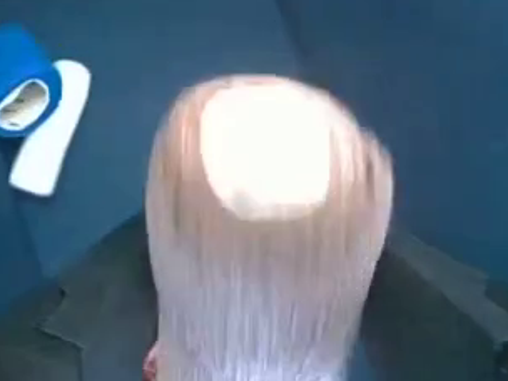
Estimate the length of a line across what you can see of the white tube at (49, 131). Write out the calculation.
True size ≈ 7.7 cm
Edges: (28, 191), (76, 61)
Size in the image = √((76 - 28)² + (191 - 61)²) = 139 px
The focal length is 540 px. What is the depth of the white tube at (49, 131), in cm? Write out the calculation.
Distance = focal length · true size / size in the image = 540 · 7.7 / 139 = 29.9 cm
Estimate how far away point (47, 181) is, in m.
0.294
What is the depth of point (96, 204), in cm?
30.4
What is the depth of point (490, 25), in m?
0.210
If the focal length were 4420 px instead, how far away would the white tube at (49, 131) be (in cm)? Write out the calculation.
Distance = focal length · true size / size in the image = 4420 · 7.7 / 139 = 244.8 cm
